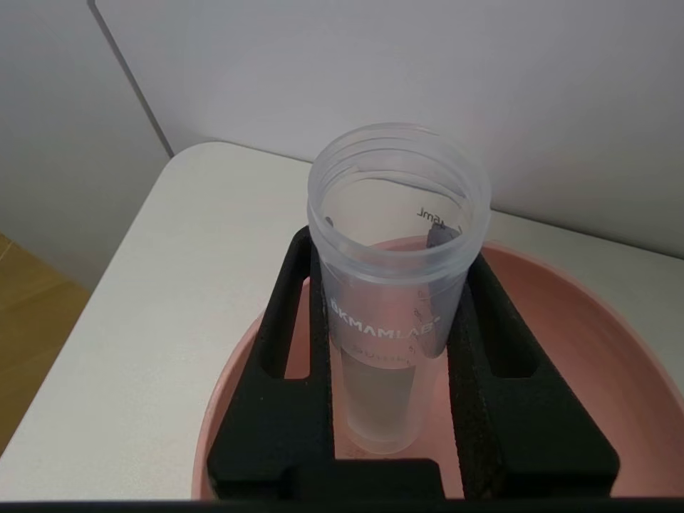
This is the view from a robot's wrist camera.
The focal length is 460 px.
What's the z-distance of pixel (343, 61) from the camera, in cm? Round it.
19 centimeters.
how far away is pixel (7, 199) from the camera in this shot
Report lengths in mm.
501 millimeters.
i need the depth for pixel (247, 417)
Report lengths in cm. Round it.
7 centimeters.
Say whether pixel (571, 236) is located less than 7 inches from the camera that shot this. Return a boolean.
False
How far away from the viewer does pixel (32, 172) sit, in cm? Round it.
40 centimeters.
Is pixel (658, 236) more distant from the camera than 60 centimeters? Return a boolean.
False
